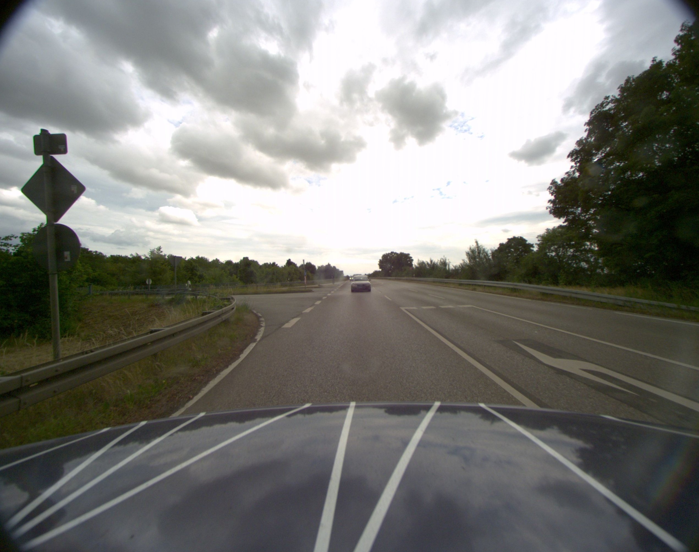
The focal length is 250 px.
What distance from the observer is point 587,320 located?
25.0 ft

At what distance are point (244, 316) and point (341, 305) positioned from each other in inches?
215

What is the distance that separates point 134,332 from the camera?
10932 millimetres

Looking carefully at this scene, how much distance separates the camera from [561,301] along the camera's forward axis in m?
11.2

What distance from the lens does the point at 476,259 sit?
2418 cm

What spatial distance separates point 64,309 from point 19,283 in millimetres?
2078

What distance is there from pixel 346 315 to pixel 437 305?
4.89 meters

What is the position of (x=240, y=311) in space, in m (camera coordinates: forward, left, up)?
(10.10, 4.37, -1.43)

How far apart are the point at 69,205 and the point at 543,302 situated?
50.4 feet

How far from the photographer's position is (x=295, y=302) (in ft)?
49.9

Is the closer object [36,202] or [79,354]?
[36,202]

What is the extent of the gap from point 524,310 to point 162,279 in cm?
4414

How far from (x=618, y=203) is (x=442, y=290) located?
39.0 ft

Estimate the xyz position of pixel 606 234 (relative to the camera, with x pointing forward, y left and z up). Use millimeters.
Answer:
(12513, -13070, 2113)

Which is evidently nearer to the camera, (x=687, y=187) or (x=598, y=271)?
(x=687, y=187)

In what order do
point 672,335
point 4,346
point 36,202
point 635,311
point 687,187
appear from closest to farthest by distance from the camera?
point 36,202 → point 672,335 → point 635,311 → point 687,187 → point 4,346

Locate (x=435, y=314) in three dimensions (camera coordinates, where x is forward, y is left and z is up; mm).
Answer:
(9810, -3406, -1511)

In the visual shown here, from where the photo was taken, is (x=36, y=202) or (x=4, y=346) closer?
(x=36, y=202)

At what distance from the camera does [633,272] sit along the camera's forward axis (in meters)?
20.1

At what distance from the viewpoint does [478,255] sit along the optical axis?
2305 cm

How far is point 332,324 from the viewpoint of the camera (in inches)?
330

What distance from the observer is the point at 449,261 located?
32862 millimetres

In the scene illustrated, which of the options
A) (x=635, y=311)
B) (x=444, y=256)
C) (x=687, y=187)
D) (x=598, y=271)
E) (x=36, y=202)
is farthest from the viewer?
(x=598, y=271)
